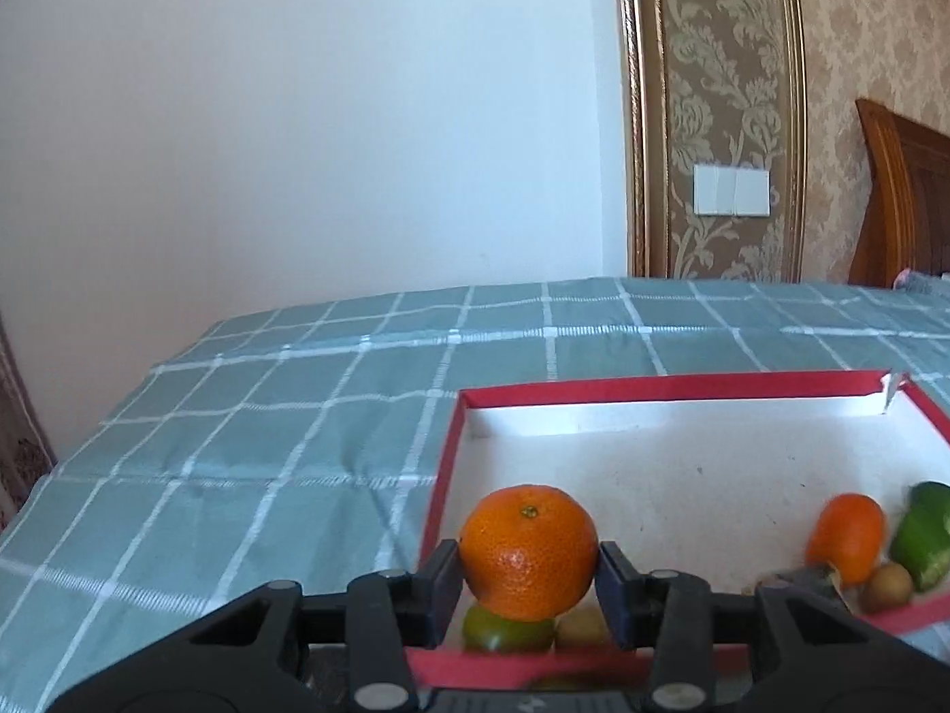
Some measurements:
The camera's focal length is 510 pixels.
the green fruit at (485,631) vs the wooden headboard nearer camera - The green fruit.
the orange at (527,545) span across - 4 cm.
